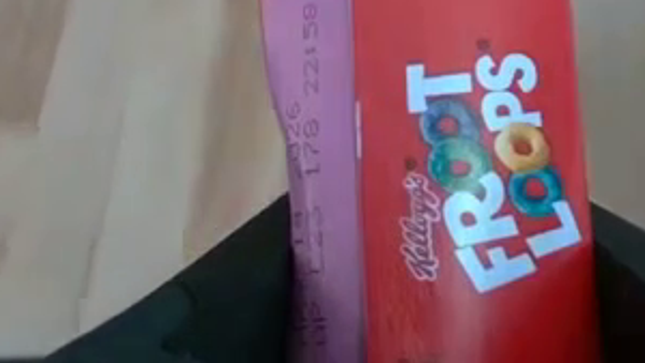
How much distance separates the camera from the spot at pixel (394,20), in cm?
8.6 cm
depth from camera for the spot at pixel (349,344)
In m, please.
0.084 m
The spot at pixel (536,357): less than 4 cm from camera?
No
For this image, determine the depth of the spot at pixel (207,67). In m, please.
0.404 m
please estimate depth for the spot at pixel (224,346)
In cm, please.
6.6 cm
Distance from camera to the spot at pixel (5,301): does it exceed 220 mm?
Yes
